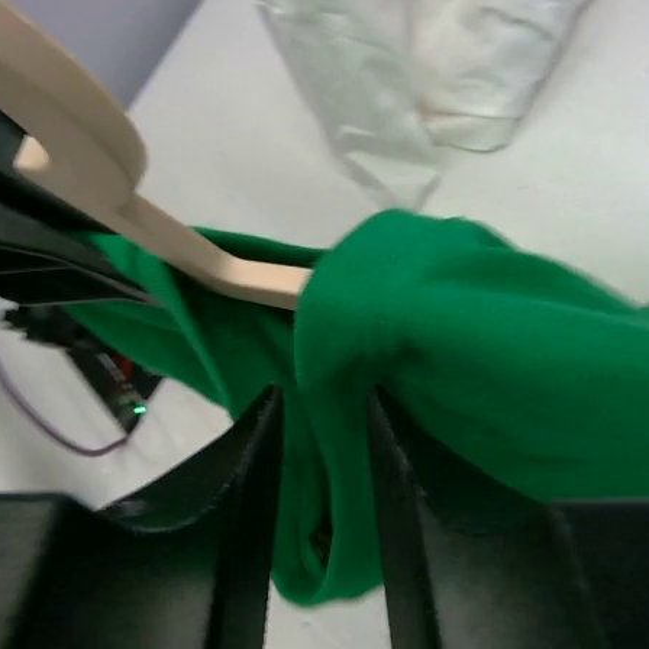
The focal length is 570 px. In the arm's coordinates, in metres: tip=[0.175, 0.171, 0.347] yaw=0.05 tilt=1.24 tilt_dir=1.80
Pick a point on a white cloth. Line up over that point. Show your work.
White cloth: pixel (415, 54)
Where the gripper would land: (326, 378)
Gap right in the picture: about -0.056 m, after correcting for the viewing angle (in raw pixels, the point is right of the landing spot)
Gap up in the picture: about 0.350 m
Picture right, in the arm's axes = (cos(yaw), sin(yaw)) = (cos(0.05), sin(0.05)) = (0.999, 0.050)
Picture up, in the arm's axes = (-sin(yaw), cos(yaw)) = (-0.050, 0.999)
Move = gap right * picture right + gap up * picture up = -0.056 * (0.999, 0.050) + 0.350 * (-0.050, 0.999) = (-0.073, 0.347) m
Target = tip + move = (0.175, 0.171) + (-0.073, 0.347) = (0.102, 0.518) m
Distance to move = sqrt((-0.073)^2 + 0.347^2) = 0.355 m
Lined up before the move (within 0.02 m)? 0.355 >= 0.02, so no
